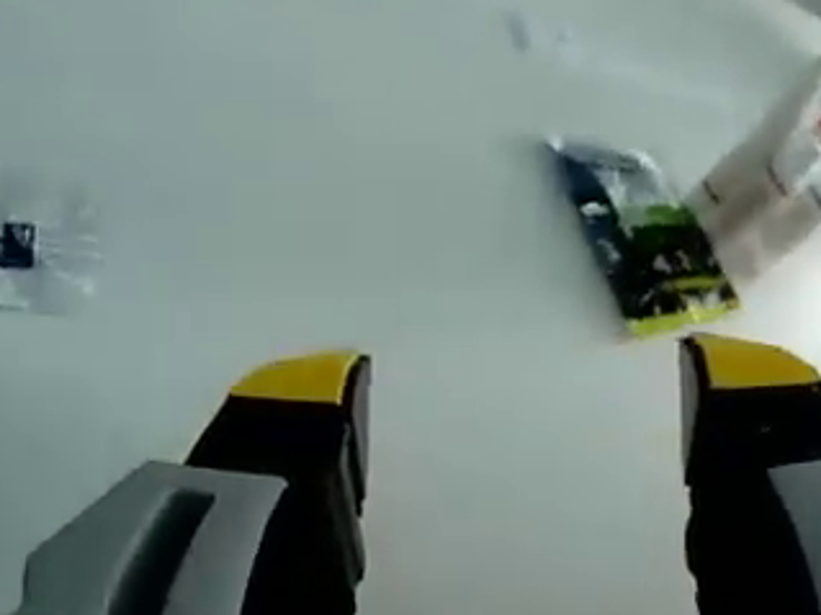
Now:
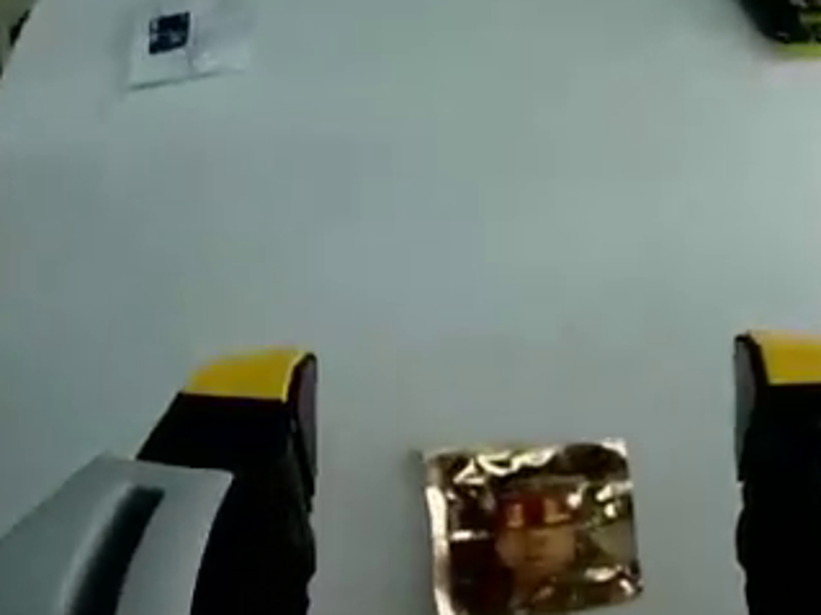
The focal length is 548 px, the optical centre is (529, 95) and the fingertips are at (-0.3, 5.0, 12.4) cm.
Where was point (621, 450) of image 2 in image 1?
out of view
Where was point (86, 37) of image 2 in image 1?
out of view
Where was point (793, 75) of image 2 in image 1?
[641, 352]
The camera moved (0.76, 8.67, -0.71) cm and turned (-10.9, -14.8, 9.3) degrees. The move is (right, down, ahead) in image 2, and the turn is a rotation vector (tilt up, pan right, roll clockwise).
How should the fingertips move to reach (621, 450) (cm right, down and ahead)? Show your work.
In image 1: out of view, so can't triangulate
Depth: about 14.6 cm
Right of the camera: about 2.9 cm
Down from the camera: about 11.3 cm
From the fingertips = (right, down, depth) - fingertips = (2.9, 11.3, 14.6) - (-0.3, 5.0, 12.4) = (3.2, 6.3, 2.2) cm
If I closed now, would that point be between the fingertips? no
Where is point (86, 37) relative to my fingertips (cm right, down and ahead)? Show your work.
In image 1: out of view, so can't triangulate
Depth: about 20.5 cm
Right of the camera: about -22.1 cm
Down from the camera: about -2.9 cm
From the fingertips = (right, down, depth) - fingertips = (-22.1, -2.9, 20.5) - (-0.3, 5.0, 12.4) = (-21.8, -7.9, 8.1) cm
If I closed now, would that point be between the fingertips? no
